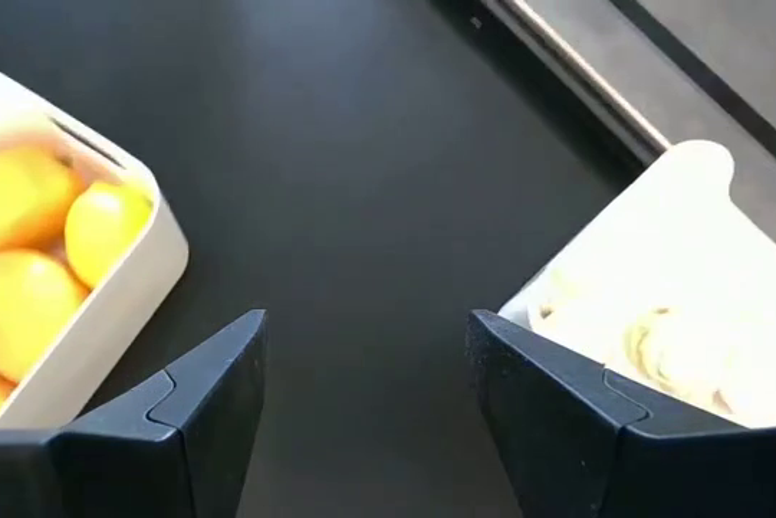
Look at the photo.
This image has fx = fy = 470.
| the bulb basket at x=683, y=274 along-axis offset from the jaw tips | 14 centimeters |
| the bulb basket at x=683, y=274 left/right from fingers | 18 centimeters right |
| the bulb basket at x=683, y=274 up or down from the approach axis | down |
